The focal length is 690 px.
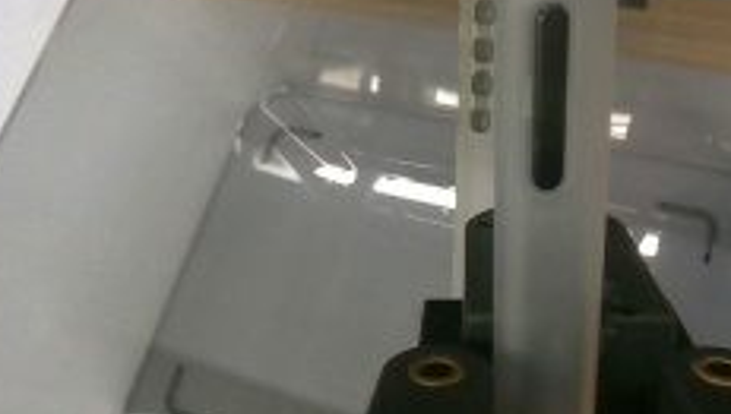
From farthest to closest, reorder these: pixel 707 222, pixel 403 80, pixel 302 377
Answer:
1. pixel 403 80
2. pixel 302 377
3. pixel 707 222

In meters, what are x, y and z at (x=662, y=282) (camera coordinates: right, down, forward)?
(0.106, 0.027, 0.231)

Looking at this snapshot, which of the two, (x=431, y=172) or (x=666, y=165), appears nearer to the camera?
(x=666, y=165)

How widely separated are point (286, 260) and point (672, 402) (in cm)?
23.0

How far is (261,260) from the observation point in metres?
0.293

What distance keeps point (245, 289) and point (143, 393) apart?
0.058 metres

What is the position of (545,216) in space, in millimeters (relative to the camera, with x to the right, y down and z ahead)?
(19, 1, 70)

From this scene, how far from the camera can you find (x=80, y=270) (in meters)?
0.259

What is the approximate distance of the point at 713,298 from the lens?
0.223 metres

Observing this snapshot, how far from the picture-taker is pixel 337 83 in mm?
309

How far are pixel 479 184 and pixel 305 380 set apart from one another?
137mm

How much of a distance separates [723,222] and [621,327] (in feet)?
0.601

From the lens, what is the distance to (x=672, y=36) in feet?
0.594

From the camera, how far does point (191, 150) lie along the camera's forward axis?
29.7cm

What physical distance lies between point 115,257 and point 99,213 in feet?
0.068

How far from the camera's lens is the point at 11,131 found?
8.80 inches

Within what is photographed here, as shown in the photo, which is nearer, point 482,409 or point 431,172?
point 482,409

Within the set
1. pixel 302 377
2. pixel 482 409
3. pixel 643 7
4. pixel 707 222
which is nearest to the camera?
pixel 482 409

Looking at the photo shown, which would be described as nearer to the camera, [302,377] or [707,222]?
[707,222]

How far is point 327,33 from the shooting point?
0.272 metres

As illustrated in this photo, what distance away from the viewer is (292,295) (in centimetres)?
28.2

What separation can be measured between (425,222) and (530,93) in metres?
0.205

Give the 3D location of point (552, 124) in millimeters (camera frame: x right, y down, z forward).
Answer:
(19, -8, 68)
